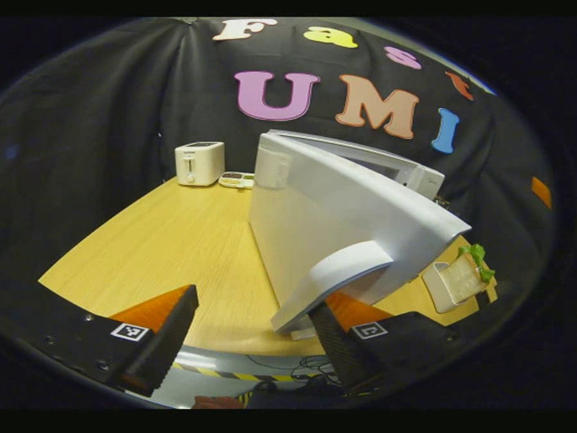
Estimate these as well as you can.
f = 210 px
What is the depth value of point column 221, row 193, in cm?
Roughly 59.2 cm

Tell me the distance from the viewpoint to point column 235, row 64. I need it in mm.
Roughly 551 mm

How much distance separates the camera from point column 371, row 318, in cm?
Roughly 9.9 cm

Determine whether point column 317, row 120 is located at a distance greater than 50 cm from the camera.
Yes

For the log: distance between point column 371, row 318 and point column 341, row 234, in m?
Roughly 0.075 m

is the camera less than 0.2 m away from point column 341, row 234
Yes

